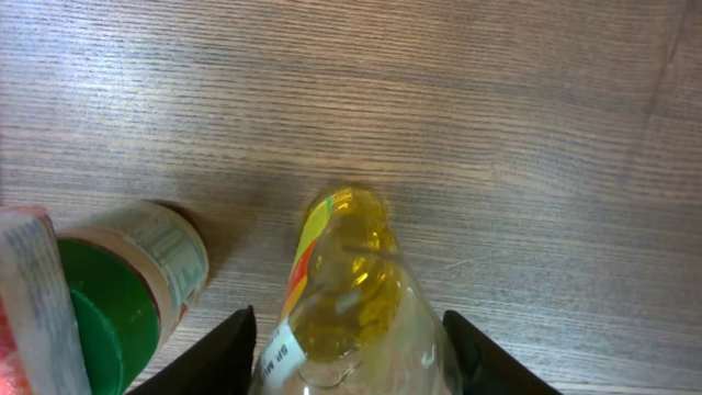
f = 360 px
side shift to align with the green-lidded jar - 0.08 meters to the left
fingertip advance needed to reach the green-lidded jar - 0.04 meters
